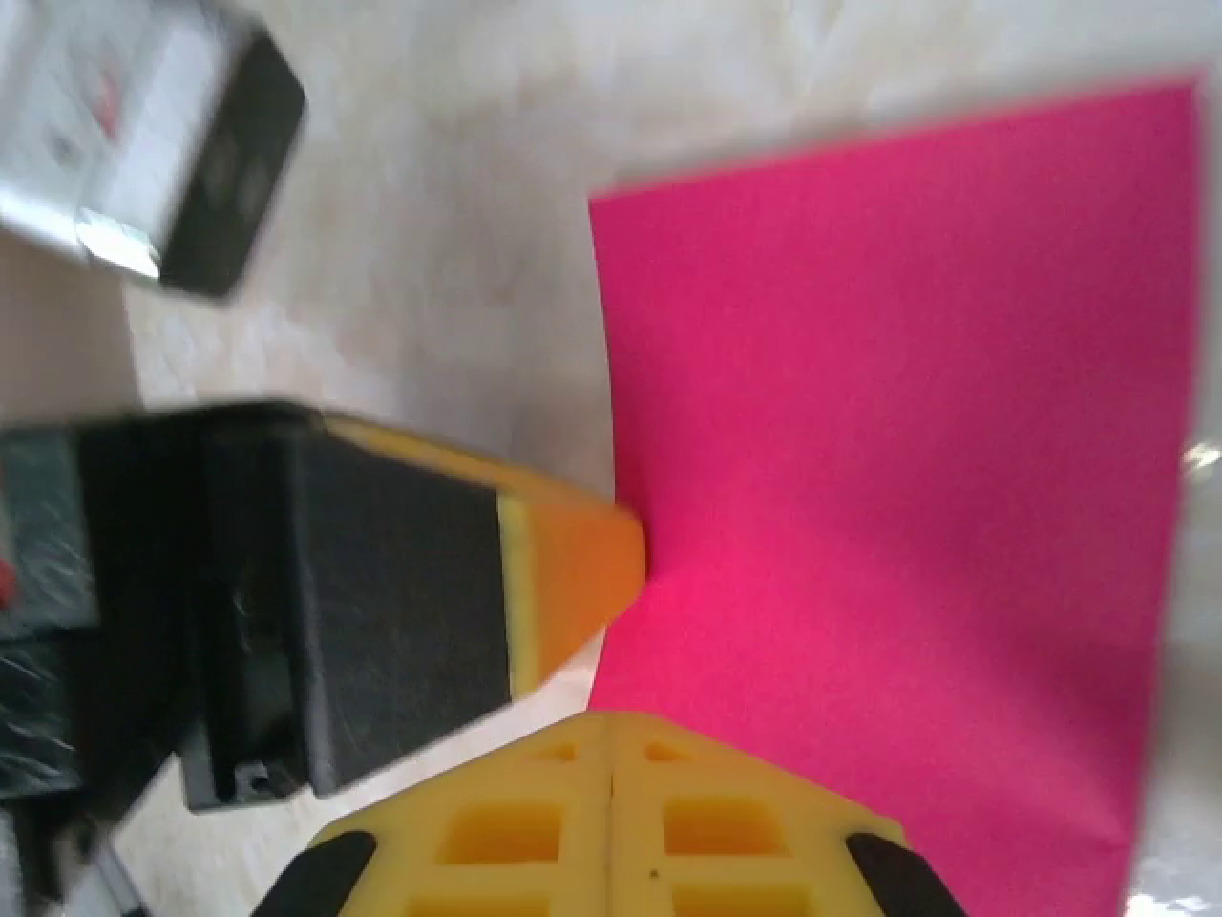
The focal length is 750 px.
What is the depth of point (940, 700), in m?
0.112
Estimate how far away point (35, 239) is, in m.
0.095
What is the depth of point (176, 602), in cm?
10.0
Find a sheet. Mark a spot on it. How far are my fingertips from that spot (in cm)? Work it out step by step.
Where the fingertips would meet: pixel (616, 750), depth ≈ 9.3 cm
Sheet: pixel (898, 459), depth ≈ 11.4 cm
Forward = object depth - fingertip depth = 11.4 - 9.3 = 2.1 cm
Right of the fingertips ≈ 4.3 cm
Down from the fingertips ≈ -3.6 cm
Total distance = sqrt(forward^2 + right^2 + down^2) = sqrt(2.1^2 + 4.3^2 + (-3.6)^2) = 6.0 cm
